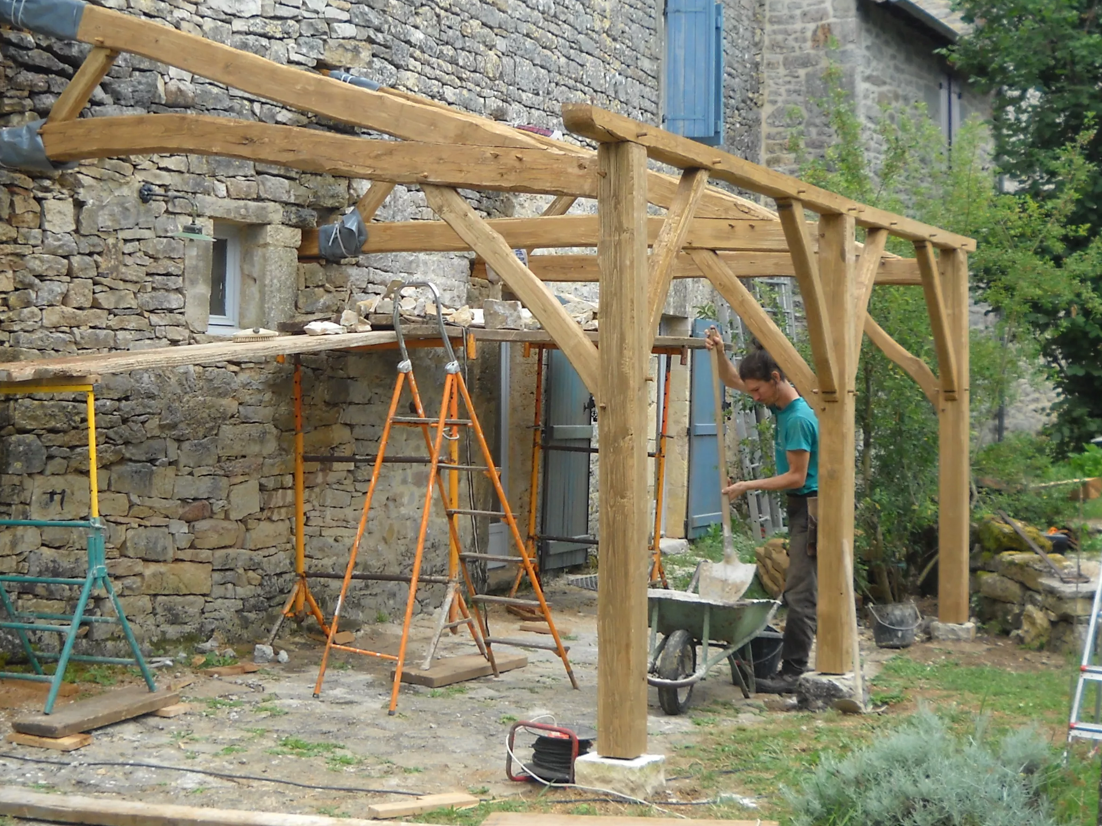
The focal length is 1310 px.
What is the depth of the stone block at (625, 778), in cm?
478.5
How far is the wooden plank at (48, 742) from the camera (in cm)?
544.5
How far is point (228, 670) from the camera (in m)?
6.96
